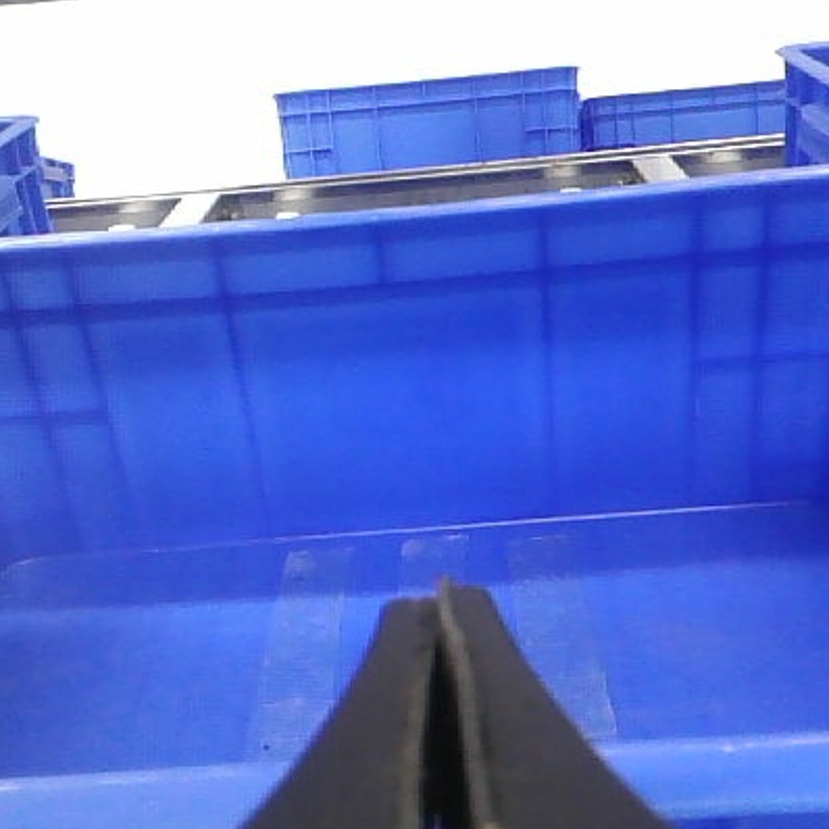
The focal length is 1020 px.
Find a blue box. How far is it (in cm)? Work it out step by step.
Position in the image: (519, 113)
Edge pixels: (283, 136), (578, 109)
Size in the image = √((578 - 283)² + (136 - 109)²) = 296 px
True size ≈ 42.4 cm
Depth = focal length · true size / size in the image = 1020 · 42.4 / 296 = 146.1 cm
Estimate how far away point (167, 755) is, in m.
0.39
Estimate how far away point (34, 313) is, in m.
0.45
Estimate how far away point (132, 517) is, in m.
0.50
